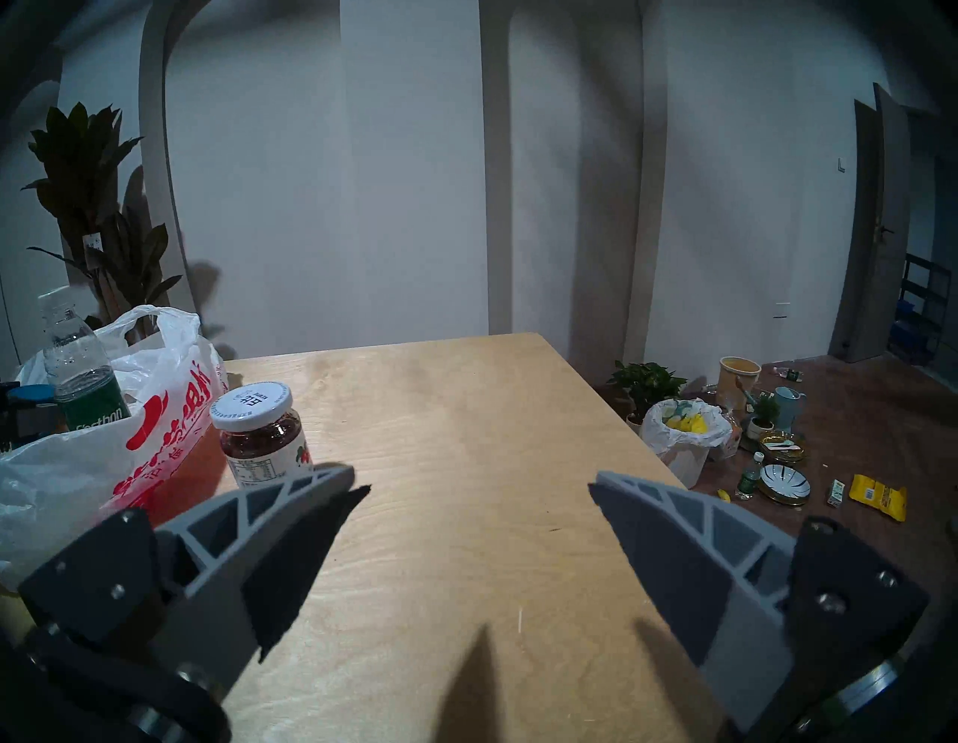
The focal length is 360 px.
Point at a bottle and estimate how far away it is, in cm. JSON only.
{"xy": [753, 473], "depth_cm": 125.7}
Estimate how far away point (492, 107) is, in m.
1.415
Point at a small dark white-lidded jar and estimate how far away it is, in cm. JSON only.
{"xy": [257, 421], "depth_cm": 22.7}
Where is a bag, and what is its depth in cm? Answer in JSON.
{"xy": [128, 463], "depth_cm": 22.6}
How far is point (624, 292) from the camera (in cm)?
184.1
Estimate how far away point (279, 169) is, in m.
1.356
